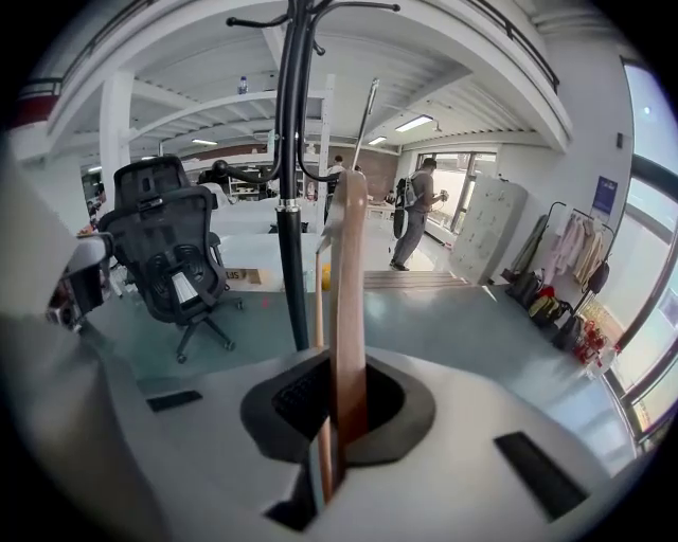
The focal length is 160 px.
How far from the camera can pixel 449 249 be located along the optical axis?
345.3 centimetres

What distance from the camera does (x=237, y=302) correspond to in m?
1.23

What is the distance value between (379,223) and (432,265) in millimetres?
2178

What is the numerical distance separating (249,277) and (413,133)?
5.46 m

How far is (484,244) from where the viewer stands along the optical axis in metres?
2.28

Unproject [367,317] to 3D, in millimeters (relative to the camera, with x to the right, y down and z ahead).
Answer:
(232, 445, 1390)

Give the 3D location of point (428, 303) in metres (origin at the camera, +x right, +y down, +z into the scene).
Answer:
(0.958, 0.394, 1.609)

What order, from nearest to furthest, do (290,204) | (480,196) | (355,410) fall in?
(355,410), (290,204), (480,196)

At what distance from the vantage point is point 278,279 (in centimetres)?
176.1

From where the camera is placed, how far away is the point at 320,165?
962mm

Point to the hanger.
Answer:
(346, 308)

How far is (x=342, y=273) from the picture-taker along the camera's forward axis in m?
0.09

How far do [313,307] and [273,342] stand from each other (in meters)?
0.44

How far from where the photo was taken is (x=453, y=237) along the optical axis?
3.36 m

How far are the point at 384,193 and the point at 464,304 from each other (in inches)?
212.40

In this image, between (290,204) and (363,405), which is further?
(290,204)

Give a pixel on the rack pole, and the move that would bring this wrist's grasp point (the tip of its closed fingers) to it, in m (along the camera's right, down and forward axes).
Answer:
(292, 211), offset (-0.090, -0.167, 0.199)

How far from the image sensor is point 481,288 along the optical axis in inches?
76.18
